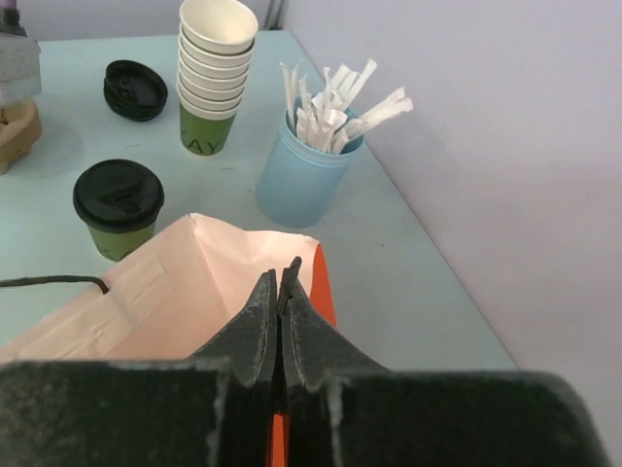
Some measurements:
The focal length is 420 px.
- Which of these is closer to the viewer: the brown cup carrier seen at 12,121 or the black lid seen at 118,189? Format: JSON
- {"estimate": "black lid"}
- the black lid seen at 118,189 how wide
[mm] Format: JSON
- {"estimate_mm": 86}
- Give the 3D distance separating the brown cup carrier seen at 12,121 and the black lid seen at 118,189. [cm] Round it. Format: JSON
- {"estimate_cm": 21}
